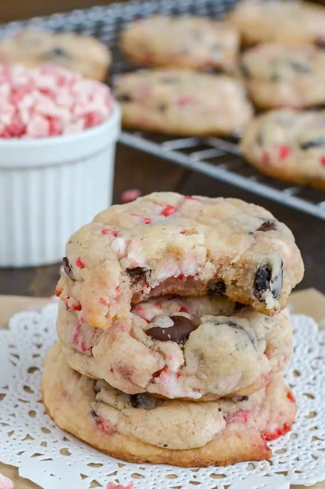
Operator: Estimate the distance from the camera to pixel <6, 317>. In centimeters, please.
Robot: 41.2 cm
Operator: Based on this photo, what's the distance between the chocolate chunk at <173, 330> and the cookie at <165, 420> (centimeters)?
Robot: 2.7 cm
Operator: Would you say the cookie at <165, 420> lies more than 50 cm from where the camera is? Write 1 for yes and 0 for no.
Robot: 0
Operator: Please give distance of pixel <60, 389> from the red peppermint bit at <276, 432>. In centimeters, please.
Robot: 6.8 cm
Operator: Estimate the distance from the camera to the chocolate chunk at <173, 330>. In centimeters, please.
Robot: 34.0 cm
Operator: How far is pixel <6, 317> to pixel <183, 313> (centimeters)?
Robot: 8.9 cm
Operator: Estimate the camera's range to the red peppermint bit at <276, 432>. In centimeters, please.
Robot: 35.5 cm
